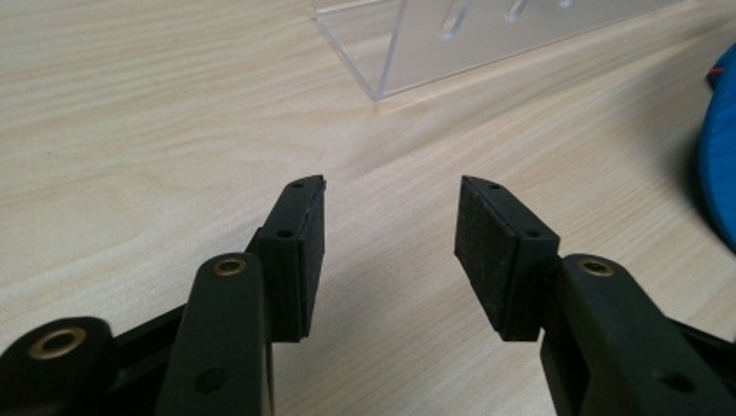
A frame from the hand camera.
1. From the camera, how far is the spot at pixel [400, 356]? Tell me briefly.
The spot at pixel [400, 356] has a depth from the camera of 4.8 inches.
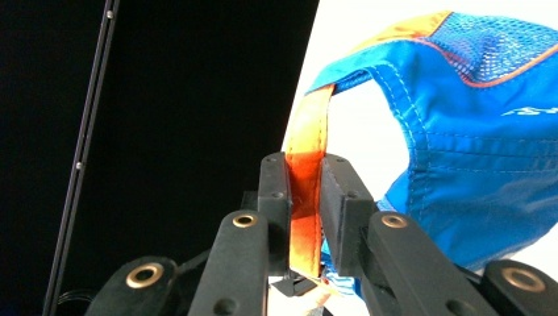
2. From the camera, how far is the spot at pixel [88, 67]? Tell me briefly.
The spot at pixel [88, 67] has a depth from the camera of 37.6 inches.
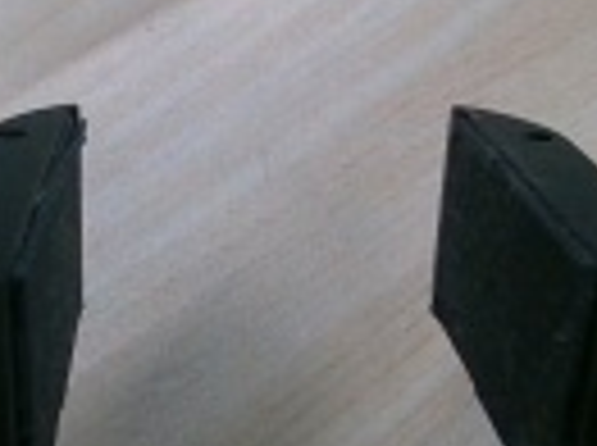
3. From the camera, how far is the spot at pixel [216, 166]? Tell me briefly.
The spot at pixel [216, 166] has a depth from the camera of 5.7 inches.
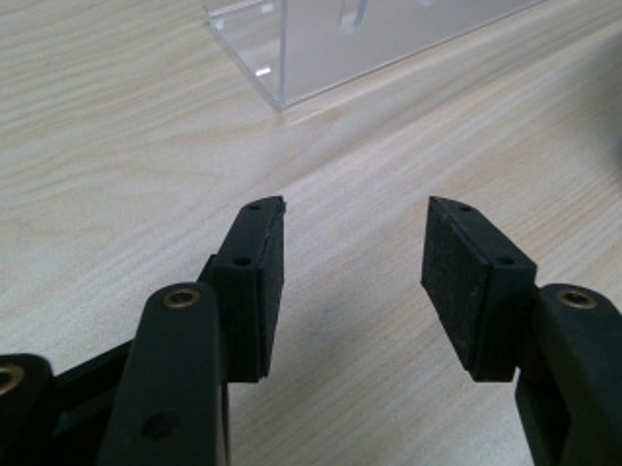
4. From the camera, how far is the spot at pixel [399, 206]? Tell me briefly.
The spot at pixel [399, 206] has a depth from the camera of 6.3 inches.
